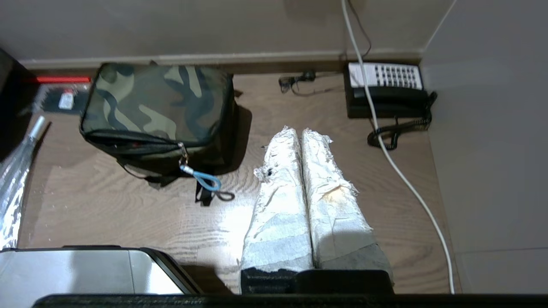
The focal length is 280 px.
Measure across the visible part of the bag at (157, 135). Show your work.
Actual span ≈ 29.8 cm
Endpoints: (156, 182), (161, 65)
Apparent span = √((161 - 156)² + (182 - 65)²) = 117 px
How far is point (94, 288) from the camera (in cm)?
40.1
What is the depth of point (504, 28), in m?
0.472
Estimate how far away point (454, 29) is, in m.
0.614
